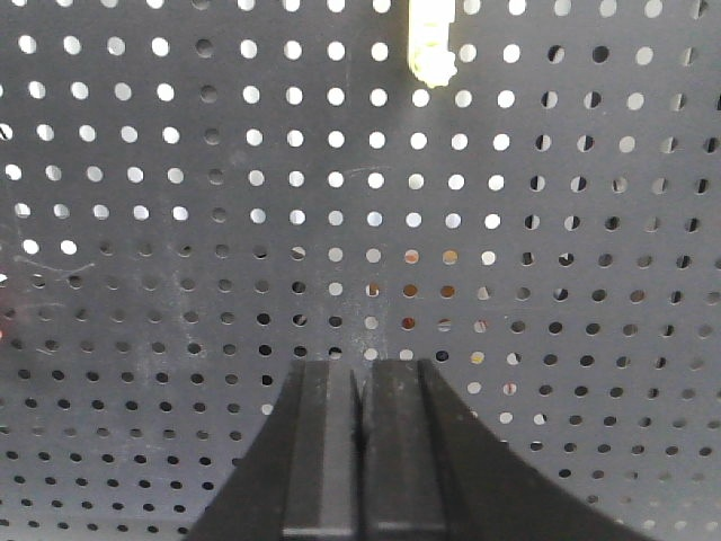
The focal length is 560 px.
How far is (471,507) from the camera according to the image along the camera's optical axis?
0.065 m

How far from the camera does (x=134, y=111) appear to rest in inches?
8.45

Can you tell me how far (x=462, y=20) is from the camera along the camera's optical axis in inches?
7.92

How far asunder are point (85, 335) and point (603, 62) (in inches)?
9.50

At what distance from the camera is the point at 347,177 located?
222mm

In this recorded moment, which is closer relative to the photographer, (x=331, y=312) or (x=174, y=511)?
(x=331, y=312)

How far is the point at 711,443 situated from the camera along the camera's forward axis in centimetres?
26.4

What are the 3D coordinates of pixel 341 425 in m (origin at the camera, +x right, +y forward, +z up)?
(-0.003, 0.091, -0.028)

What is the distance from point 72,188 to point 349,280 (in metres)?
0.118

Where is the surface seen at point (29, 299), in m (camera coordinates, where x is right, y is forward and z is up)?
(-0.144, 0.245, -0.021)

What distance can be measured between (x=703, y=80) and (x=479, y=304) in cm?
11.9

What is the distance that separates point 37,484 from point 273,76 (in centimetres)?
23.7

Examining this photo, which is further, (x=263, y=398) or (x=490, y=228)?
(x=263, y=398)

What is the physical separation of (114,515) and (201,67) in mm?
231

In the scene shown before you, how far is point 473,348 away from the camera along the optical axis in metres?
0.248

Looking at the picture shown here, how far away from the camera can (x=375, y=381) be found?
0.334ft

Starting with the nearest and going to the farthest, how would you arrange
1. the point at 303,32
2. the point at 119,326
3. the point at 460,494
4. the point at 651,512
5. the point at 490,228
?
the point at 460,494 → the point at 303,32 → the point at 490,228 → the point at 119,326 → the point at 651,512

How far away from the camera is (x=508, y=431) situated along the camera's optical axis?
26.4 centimetres

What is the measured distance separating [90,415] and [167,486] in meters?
0.053

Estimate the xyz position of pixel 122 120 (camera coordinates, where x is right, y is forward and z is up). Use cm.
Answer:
(-9.1, 21.6, 5.1)

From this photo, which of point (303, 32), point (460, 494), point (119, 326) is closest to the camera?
point (460, 494)

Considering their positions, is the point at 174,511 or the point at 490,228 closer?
the point at 490,228

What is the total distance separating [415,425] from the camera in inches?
3.58
